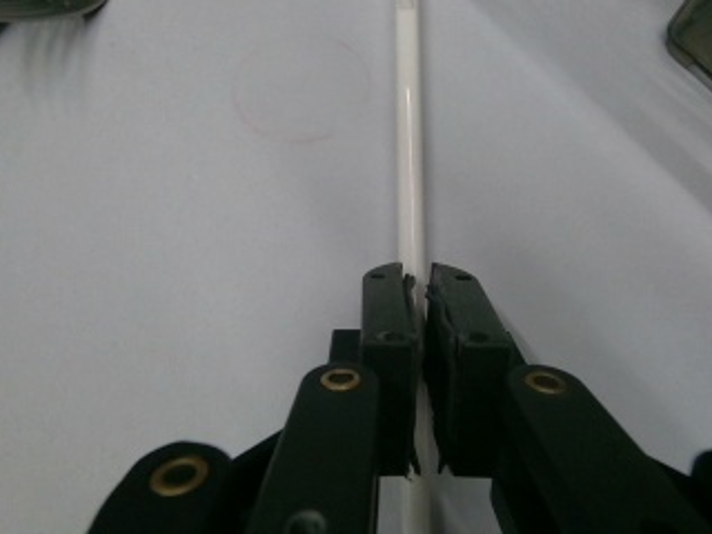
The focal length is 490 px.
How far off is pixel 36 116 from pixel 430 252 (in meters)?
0.12

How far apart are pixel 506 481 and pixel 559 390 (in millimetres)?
15

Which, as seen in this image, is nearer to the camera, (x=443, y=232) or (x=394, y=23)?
(x=443, y=232)

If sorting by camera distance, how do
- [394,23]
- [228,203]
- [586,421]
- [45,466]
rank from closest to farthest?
[586,421] < [45,466] < [228,203] < [394,23]

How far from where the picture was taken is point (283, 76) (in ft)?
0.46

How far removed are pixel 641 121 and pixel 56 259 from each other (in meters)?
0.16

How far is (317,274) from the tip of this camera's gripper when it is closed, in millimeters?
21

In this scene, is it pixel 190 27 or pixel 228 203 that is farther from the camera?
pixel 190 27

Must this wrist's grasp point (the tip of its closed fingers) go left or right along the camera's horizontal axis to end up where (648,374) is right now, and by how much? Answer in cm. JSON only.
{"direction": "right", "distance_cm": 5.3}

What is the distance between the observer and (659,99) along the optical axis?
132 millimetres

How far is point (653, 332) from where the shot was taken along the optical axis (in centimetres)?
10.7

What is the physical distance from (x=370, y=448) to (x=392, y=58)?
118mm

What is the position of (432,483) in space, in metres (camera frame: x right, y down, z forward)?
(0.013, 0.037, 0.082)

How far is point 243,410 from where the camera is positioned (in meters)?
0.10

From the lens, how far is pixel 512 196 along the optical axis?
0.399 feet

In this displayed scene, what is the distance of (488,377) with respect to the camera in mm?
69

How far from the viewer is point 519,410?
0.199 feet

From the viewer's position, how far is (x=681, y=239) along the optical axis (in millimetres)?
116

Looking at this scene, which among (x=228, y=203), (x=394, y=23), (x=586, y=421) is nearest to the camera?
(x=586, y=421)

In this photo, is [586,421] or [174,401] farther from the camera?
[174,401]

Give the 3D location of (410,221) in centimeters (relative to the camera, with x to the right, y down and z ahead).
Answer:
(1.4, -1.1, 12.0)

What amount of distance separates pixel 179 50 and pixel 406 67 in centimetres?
6.7

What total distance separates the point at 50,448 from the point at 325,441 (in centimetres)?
7.9

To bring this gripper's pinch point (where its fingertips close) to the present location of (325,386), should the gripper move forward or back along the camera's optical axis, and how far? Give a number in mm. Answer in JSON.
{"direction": "back", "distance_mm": 47}

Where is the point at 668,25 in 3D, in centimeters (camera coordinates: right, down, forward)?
(9.3, -7.2, 14.1)

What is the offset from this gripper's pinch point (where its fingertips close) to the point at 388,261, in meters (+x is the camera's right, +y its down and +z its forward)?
(-0.004, -0.008, 0.001)

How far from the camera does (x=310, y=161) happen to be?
5.02 inches
